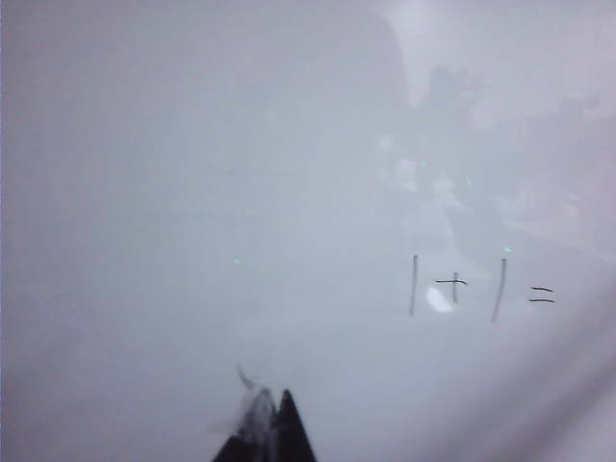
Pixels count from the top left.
The distance from the whiteboard near (192, 192) to the math problem near (482, 286) is 30.6 centimeters.
The distance from the spot at pixel (531, 249) to the spot at pixel (374, 263) is 16.6 centimeters.
The distance from the spot at pixel (258, 240) to the spot at pixel (403, 116) is 17.8 centimeters.
The distance from the spot at pixel (503, 176) to the spot at pixel (78, 56) is 39.8 centimeters.
The math problem near (482, 286) sits 45.7 centimeters from the camera.
